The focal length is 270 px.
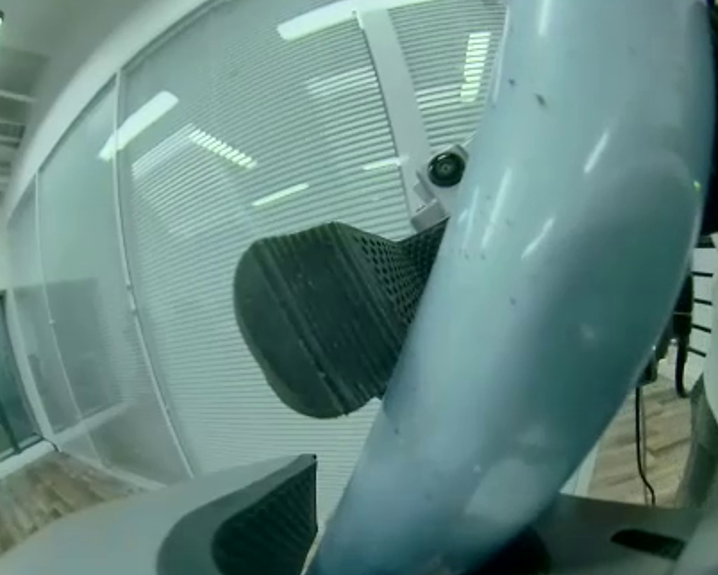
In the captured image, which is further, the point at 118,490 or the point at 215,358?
the point at 118,490

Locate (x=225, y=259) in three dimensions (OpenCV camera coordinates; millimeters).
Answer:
(-474, -108, 907)

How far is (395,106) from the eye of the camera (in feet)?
2.397

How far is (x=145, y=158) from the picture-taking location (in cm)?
96.2

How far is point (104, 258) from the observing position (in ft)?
3.489

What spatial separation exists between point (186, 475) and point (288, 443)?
0.792 metres

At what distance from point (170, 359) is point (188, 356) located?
127 mm

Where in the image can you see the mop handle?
[554, 224]

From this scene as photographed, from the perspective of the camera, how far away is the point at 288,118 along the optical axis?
0.813 meters

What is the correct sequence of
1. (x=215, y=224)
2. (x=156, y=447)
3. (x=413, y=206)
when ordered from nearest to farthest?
1. (x=413, y=206)
2. (x=215, y=224)
3. (x=156, y=447)

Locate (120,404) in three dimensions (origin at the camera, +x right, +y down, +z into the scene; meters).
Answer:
(-1.397, 0.646, 1.151)

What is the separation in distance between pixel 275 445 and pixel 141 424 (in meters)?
0.909

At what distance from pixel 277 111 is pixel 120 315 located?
1.179 metres

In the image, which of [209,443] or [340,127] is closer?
[340,127]

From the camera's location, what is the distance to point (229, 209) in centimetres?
88.8

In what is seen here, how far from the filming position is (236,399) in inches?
37.24

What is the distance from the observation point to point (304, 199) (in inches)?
32.49

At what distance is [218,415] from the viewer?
977mm
